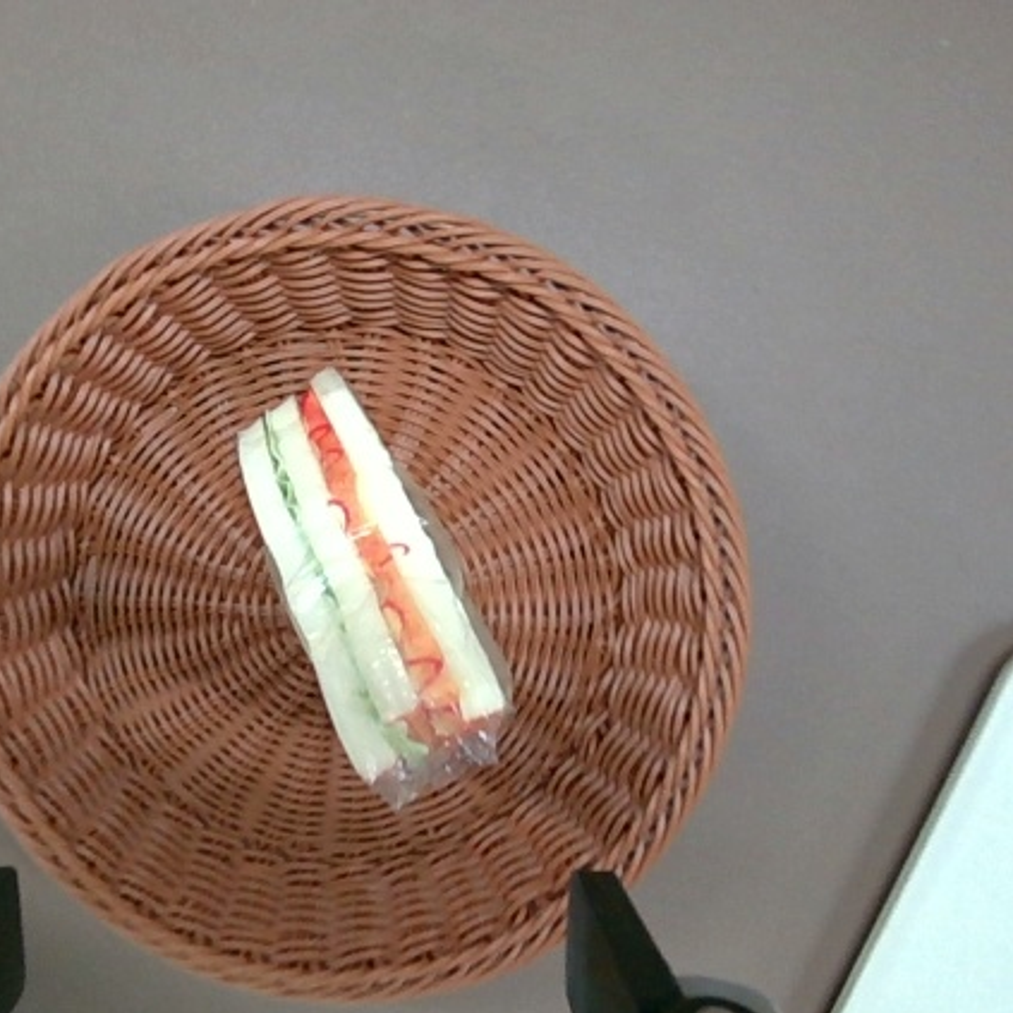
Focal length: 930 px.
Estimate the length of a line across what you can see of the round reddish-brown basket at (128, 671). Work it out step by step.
Real size ~ 28.8 cm
Opposite edges: (343, 199), (343, 997)
Size in the image = 997 - 199 = 798 px
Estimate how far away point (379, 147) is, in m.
0.360
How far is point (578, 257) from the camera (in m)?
0.363
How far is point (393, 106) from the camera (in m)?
0.358
